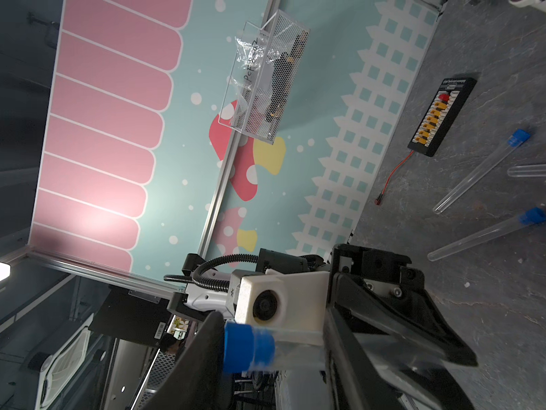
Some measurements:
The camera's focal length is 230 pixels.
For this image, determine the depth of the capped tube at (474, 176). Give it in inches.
I'd say 14.2 inches.
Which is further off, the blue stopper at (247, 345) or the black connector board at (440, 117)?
I think the black connector board.
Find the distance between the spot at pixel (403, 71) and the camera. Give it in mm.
It's about 669 millimetres away.
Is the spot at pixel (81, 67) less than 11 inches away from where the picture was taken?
no
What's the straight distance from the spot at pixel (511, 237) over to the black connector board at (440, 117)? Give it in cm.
Just about 25.5 centimetres.
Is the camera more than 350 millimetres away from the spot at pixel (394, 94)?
yes
